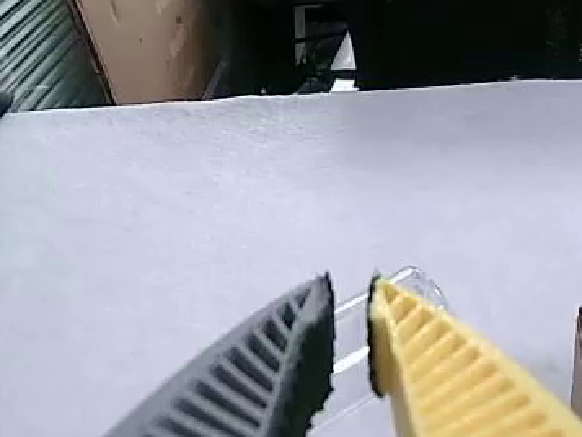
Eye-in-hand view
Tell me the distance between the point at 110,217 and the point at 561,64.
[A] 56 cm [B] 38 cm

[B] 38 cm

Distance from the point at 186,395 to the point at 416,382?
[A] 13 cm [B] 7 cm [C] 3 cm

[C] 3 cm

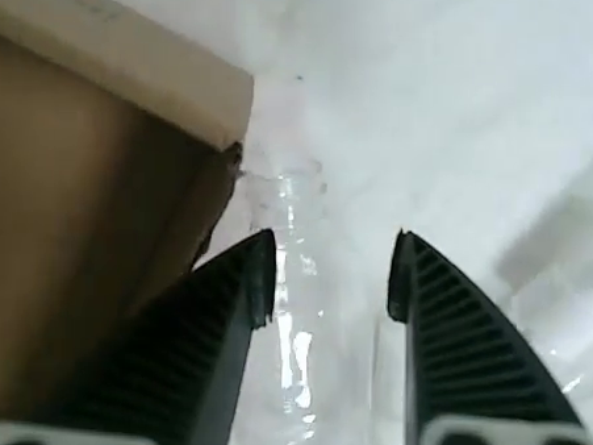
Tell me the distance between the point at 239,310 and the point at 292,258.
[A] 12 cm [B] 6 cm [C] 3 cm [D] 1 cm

[B] 6 cm

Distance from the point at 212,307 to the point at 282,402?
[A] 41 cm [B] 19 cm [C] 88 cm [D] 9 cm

[D] 9 cm

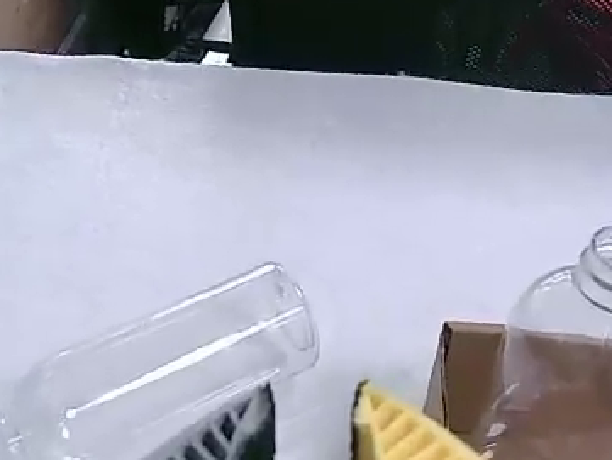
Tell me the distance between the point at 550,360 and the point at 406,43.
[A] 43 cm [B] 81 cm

[A] 43 cm

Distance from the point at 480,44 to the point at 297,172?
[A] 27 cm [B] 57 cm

[A] 27 cm

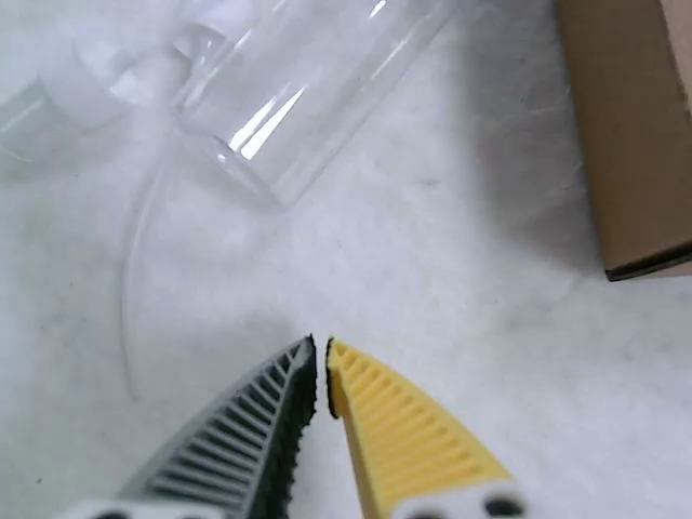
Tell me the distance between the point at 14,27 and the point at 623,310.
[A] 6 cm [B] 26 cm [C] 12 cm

[B] 26 cm

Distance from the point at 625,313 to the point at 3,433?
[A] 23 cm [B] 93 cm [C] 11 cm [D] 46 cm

[A] 23 cm

